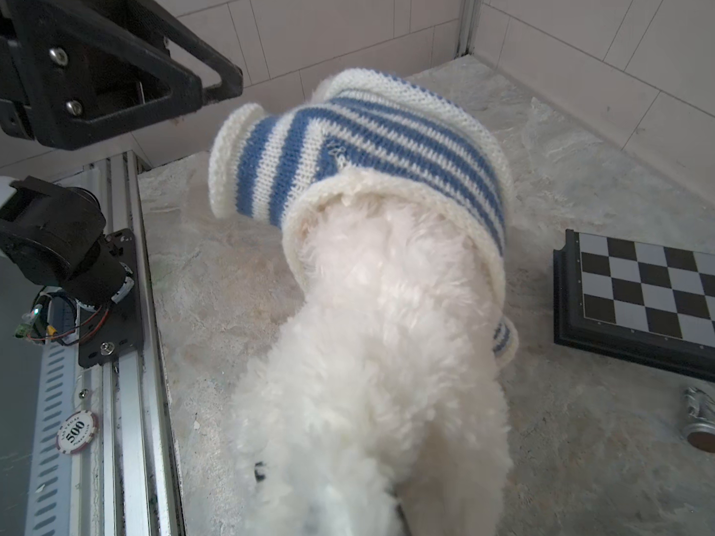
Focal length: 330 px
far object the spot at pixel <131, 468> vs the spot at pixel <636, 200> - The spot at pixel <636, 200>.
distance from the chip at <76, 431> to the spot at pixel <534, 110> - 788 mm.
spatial distance the spot at pixel <556, 280> to the spot at pixel <533, 257> - 38 mm.
the spot at pixel <232, 507> depth (from camera) - 298 mm.
deeper of the spot at pixel <534, 110> and the chip at <76, 431> - The spot at pixel <534, 110>.
the spot at pixel <556, 280> distance from lens - 406 mm.
